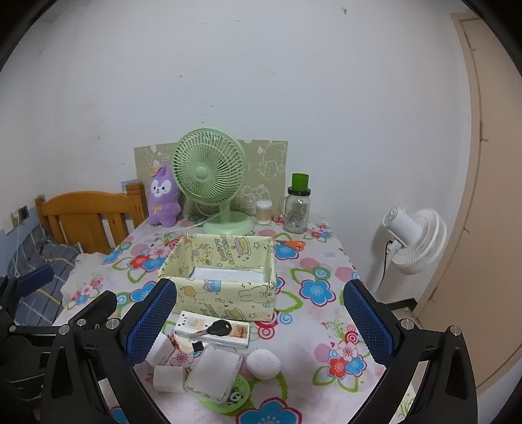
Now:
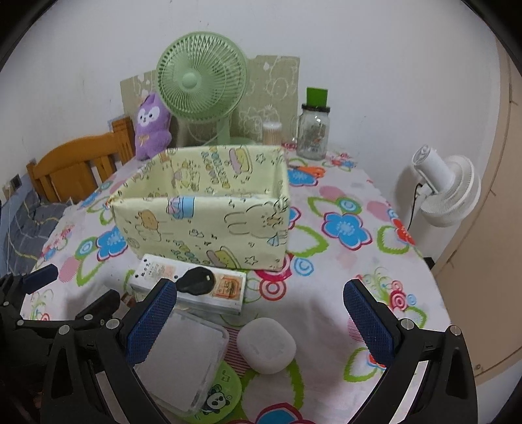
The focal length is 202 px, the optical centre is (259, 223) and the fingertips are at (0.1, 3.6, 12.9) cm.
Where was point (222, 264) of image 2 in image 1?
[234, 318]
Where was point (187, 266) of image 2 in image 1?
[213, 319]
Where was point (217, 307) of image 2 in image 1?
[233, 342]
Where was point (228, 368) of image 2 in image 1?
[241, 377]
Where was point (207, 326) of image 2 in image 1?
[230, 352]
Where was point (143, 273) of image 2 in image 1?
[183, 323]
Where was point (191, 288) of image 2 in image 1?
[217, 332]
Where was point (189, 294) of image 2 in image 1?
[216, 335]
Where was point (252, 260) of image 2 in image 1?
[253, 315]
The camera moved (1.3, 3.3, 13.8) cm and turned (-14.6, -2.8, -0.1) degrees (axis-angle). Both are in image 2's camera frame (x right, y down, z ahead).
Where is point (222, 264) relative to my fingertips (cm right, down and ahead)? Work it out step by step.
In image 1: (234, 318)
Lens distortion: too large to triangulate
Estimated depth ≈ 22.1 cm
Right of the camera ≈ -4.1 cm
Down from the camera ≈ 4.7 cm
Offset = (right, down, depth) - fingertips = (-4.1, 4.7, 22.1) - (0.1, 3.6, 12.9) = (-4.2, 1.1, 9.2) cm
Between the fingers? no
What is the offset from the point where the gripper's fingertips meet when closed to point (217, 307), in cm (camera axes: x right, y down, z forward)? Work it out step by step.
In image 1: (233, 342)
Lens distortion: large, but it has little effect on this depth
With the camera's turn undone = (233, 342) rotated by (14.6, 2.8, 0.1) degrees = (245, 280)
Shift in x = 245 - 217 = 28 px
Pixels from centre = 245 - 259 = -14 px
Depth = (focal length × move right - pixels from centre × move ahead) / shift = (202 × 1.3 - (-14) × 13.8) / 28 = (262.6 - (-193.2)) / 28 = 455.8 / 28 = 16.3 cm
Right of the camera ≈ -3.7 cm
Down from the camera ≈ 7.3 cm
Offset = (right, down, depth) - fingertips = (-3.7, 7.3, 16.3) - (0.1, 3.6, 12.9) = (-3.8, 3.7, 3.4) cm
Between the fingers? no
